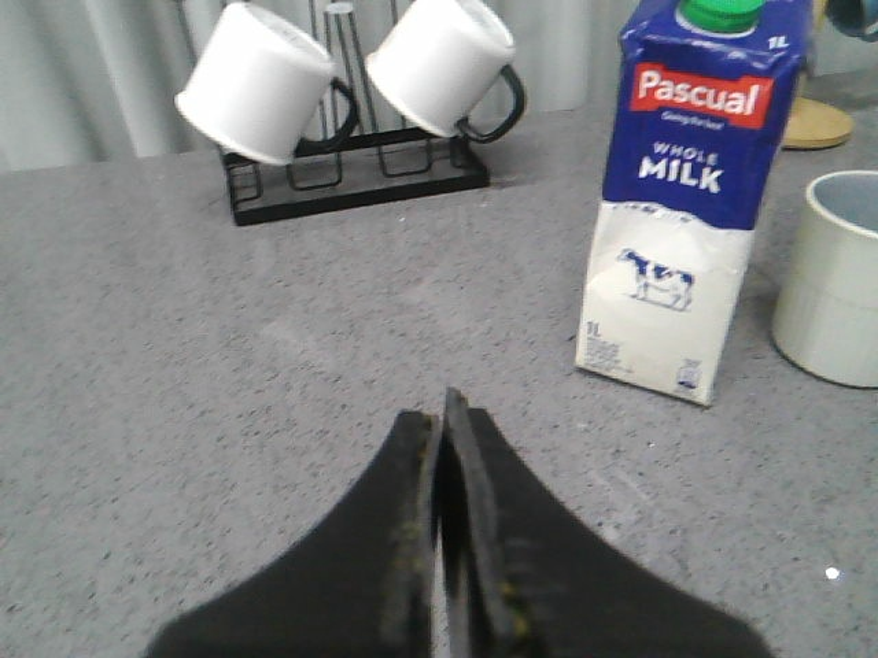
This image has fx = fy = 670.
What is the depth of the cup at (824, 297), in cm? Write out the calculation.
Actual size ≈ 11.0 cm
Edge pixels: (824, 176), (824, 379)
Apparent size = 379 − 176 = 203 px
Depth = focal length × actual size ÷ apparent size = 670 × 11.0 ÷ 203 = 36.3 cm
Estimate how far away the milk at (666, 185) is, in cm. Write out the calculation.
Actual size ≈ 6.7 cm
Edge pixels: (606, 174), (761, 204)
Apparent size = √((761 − 606)² + (204 − 174)²) = 158 px
Depth = focal length × actual size ÷ apparent size = 670 × 6.7 ÷ 158 = 28.4 cm
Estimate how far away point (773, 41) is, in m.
0.263
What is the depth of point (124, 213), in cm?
58.8
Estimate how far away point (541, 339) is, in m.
0.422
